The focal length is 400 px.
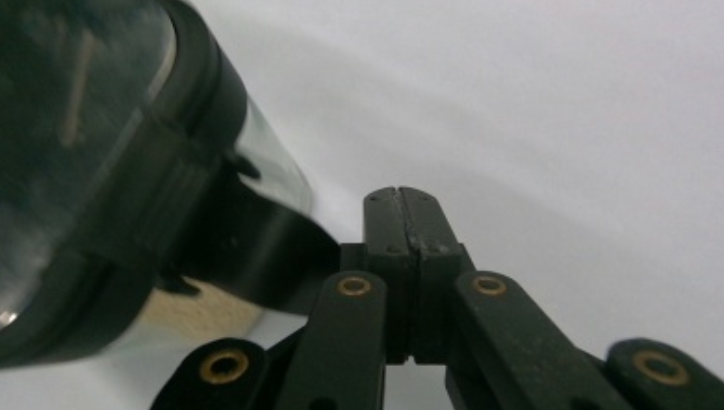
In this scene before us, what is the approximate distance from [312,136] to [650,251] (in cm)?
12.5

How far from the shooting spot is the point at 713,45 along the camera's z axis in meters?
0.15

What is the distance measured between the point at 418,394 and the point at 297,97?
121mm

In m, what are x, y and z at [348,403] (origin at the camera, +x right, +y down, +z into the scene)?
(-0.002, 0.024, 0.049)

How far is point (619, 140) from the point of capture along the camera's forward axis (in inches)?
5.56

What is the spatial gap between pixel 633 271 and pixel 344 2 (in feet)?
0.51

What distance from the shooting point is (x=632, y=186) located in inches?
5.34

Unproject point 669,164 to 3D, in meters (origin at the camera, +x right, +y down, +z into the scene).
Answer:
(0.105, -0.014, 0.136)

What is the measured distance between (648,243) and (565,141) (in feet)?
0.14

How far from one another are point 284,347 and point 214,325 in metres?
0.09

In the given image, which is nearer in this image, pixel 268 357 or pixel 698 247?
pixel 268 357

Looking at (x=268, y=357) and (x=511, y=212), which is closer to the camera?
(x=268, y=357)

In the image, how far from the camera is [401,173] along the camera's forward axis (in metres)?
0.15

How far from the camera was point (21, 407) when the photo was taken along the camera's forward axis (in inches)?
5.75

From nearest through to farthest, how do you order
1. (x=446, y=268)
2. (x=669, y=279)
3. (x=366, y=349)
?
(x=366, y=349) < (x=446, y=268) < (x=669, y=279)

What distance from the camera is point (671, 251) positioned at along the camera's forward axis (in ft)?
0.42

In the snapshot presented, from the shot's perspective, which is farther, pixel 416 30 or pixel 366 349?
pixel 416 30

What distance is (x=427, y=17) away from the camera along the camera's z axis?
0.561 ft

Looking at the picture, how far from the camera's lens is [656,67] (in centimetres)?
14.7

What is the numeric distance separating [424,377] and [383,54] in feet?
0.41

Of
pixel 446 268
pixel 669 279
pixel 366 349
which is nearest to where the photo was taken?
pixel 366 349

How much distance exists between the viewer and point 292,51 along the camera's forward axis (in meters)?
0.18

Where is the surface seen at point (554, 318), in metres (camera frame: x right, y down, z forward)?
(0.061, 0.036, 0.127)
